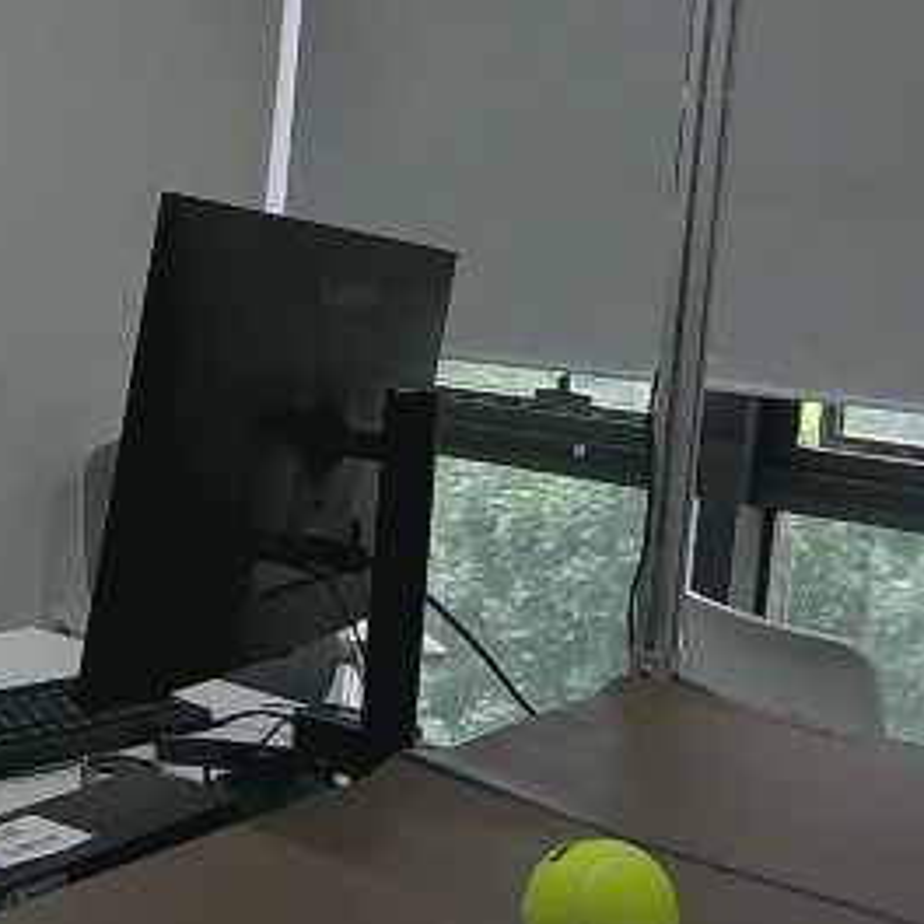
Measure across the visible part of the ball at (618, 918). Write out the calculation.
True size ≈ 6.7 cm
Endpoints: (523, 918), (677, 918)
Size in pixels = 677 - 523 = 154 px
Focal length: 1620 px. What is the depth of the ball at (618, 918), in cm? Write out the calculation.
Distance from the camera = focal length · true size / size in pixels = 1620 · 6.7 / 154 = 70.5 cm
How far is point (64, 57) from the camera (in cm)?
245.5
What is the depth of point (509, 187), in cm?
274.8
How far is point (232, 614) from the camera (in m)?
1.099
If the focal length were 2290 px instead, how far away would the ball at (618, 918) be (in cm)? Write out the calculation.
Distance from the camera = focal length · true size / size in pixels = 2290 · 6.7 / 154 = 99.6 cm
